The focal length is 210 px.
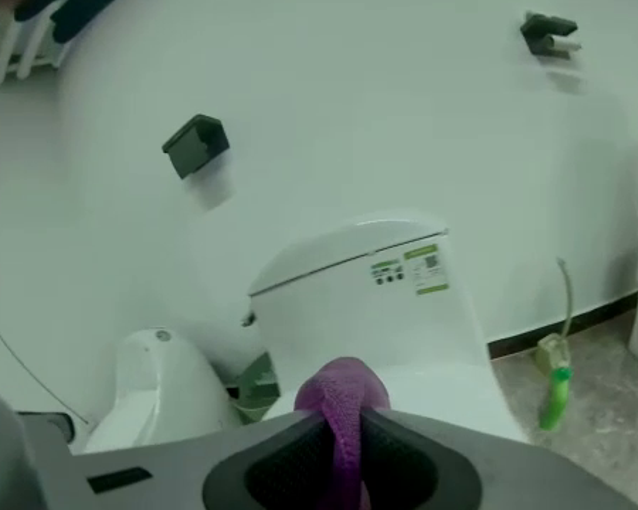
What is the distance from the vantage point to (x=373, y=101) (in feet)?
1.792

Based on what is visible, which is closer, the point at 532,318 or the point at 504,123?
the point at 504,123

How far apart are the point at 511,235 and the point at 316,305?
0.631 m

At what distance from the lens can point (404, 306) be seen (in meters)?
0.315

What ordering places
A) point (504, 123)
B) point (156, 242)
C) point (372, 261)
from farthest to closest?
point (156, 242) → point (504, 123) → point (372, 261)

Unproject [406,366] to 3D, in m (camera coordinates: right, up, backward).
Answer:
(0.148, -0.188, -0.315)

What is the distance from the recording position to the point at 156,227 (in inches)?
33.19

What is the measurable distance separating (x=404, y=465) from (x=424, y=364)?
12.31 inches

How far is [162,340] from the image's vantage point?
0.619 meters

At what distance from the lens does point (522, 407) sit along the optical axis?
1.252 ft

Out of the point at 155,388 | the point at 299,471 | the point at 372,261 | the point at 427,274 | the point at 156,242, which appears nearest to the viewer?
the point at 299,471

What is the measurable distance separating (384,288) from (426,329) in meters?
0.096

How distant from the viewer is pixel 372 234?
325mm

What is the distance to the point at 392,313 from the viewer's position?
32.4cm

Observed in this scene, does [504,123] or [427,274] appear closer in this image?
[427,274]

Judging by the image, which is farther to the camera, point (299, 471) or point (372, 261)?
point (372, 261)

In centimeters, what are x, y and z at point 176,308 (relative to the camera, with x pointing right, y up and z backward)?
(-69.5, -22.9, -93.7)

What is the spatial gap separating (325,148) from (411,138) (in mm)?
241

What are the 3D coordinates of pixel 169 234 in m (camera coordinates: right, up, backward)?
(-0.622, 0.106, -0.834)

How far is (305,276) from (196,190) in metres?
0.638

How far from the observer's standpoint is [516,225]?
1.675ft

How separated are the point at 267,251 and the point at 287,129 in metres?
0.386

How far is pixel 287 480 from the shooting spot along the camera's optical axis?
51 millimetres
